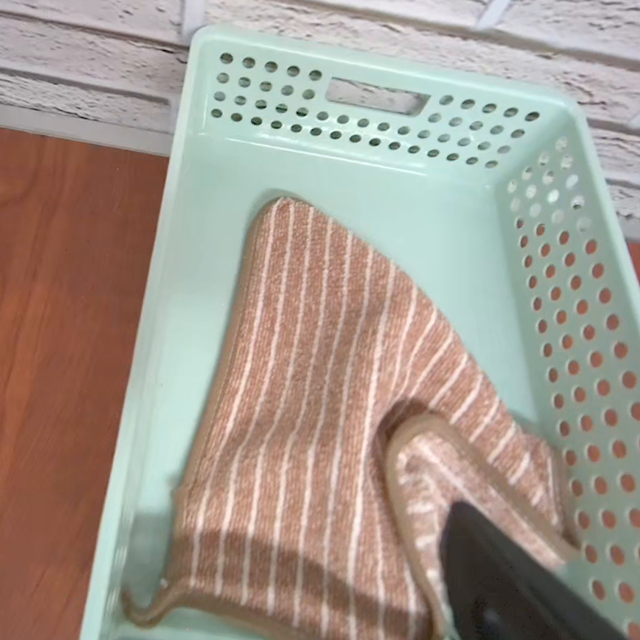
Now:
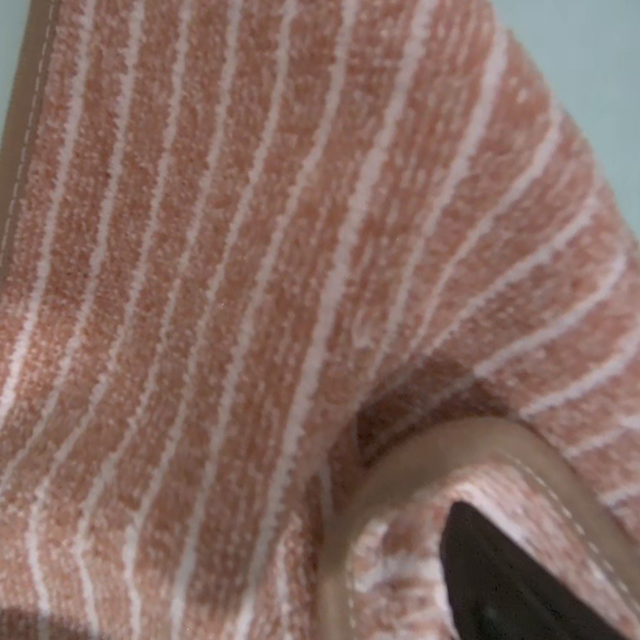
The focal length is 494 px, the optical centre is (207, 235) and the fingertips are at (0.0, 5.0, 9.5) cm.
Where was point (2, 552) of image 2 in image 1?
[241, 484]
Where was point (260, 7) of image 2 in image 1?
[335, 274]
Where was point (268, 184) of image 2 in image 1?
[346, 327]
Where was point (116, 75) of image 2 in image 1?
[276, 294]
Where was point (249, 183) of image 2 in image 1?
[337, 329]
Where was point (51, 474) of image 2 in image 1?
[265, 443]
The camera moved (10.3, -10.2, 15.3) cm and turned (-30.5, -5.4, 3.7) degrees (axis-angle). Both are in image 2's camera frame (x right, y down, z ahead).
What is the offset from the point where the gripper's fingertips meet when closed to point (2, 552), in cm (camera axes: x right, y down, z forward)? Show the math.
Match in image 1: (241, 484)
Lens distortion: small
Corrected for the turn = (241, 484) rotated by (30.5, 5.4, -3.7) degrees = (290, 200)
Disparity in y = 200 - 552 = -352 px
Pixels from centre = 200 - 235 = -35 px
Depth = (focal length · move down - pixels from centre · move ahead) / disparity = (494 · (-10.2) - (-35) · 15.3) / (-352) = (-5038.8 - (-535.5)) / (-352) = -4503.3 / (-352) = 12.8 cm
Right of the camera ≈ -5.3 cm
Down from the camera ≈ 7.7 cm
Offset = (right, down, depth) - fingertips = (-5.3, 7.7, 12.8) - (0.0, 5.0, 9.5) = (-5.3, 2.7, 3.3) cm
Would the fingertips close on that exact spot? no
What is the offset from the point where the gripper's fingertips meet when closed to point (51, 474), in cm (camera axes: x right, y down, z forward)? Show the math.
Match in image 1: (265, 443)
Lens distortion: small
Corrected for the turn = (265, 443) rotated by (30.5, 5.4, -3.7) degrees = (313, 164)
Disparity in y = 164 - 474 = -310 px
Pixels from centre = 164 - 235 = -71 px
Depth = (focal length · move down - pixels from centre · move ahead) / disparity = (494 · (-10.2) - (-71) · 15.3) / (-310) = (-5038.8 - (-1086.3)) / (-310) = -3952.5 / (-310) = 12.8 cm
Right of the camera ≈ -4.0 cm
Down from the camera ≈ 5.7 cm
Offset = (right, down, depth) - fingertips = (-4.0, 5.7, 12.8) - (0.0, 5.0, 9.5) = (-4.0, 0.7, 3.3) cm
Would the fingertips close on that exact spot? no
